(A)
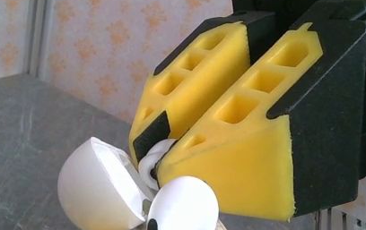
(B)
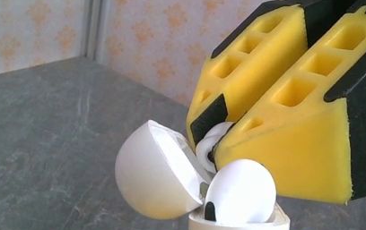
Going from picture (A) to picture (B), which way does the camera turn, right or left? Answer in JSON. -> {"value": "left"}
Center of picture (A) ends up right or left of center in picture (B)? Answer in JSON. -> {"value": "right"}
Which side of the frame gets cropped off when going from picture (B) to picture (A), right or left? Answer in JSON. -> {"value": "left"}
